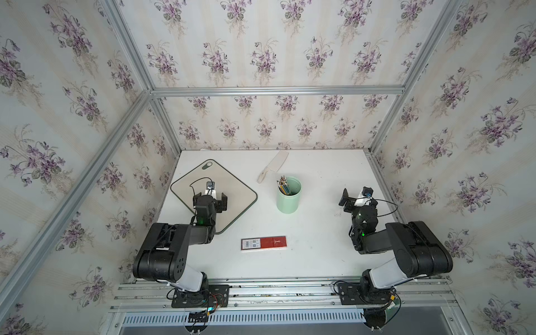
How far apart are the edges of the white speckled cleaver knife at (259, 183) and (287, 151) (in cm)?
28.7
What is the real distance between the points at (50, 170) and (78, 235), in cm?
21.3
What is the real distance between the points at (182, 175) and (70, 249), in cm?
56.0
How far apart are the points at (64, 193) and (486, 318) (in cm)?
133.5
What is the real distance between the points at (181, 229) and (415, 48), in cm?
111.0
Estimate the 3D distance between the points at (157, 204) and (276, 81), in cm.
85.2
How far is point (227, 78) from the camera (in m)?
0.954
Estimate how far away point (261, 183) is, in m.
1.069
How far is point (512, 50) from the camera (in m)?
0.592
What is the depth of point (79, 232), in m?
0.621
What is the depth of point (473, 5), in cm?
68.3
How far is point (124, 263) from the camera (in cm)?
80.5
